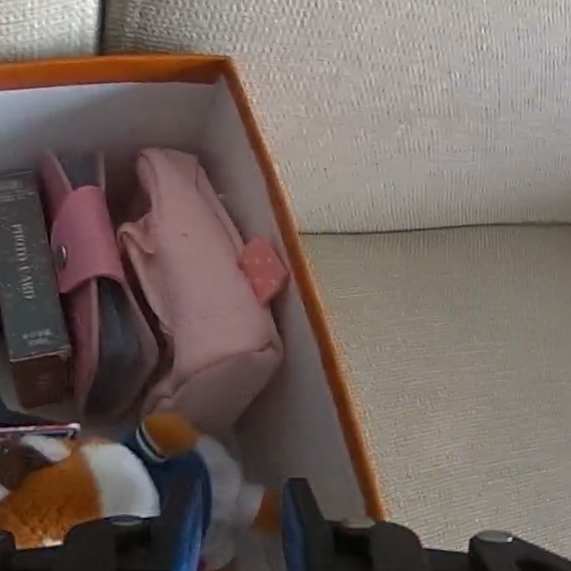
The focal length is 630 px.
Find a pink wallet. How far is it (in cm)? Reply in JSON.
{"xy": [196, 272], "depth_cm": 22.1}
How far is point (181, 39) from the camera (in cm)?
22.7
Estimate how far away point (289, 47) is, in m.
0.24
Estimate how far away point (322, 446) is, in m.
0.20
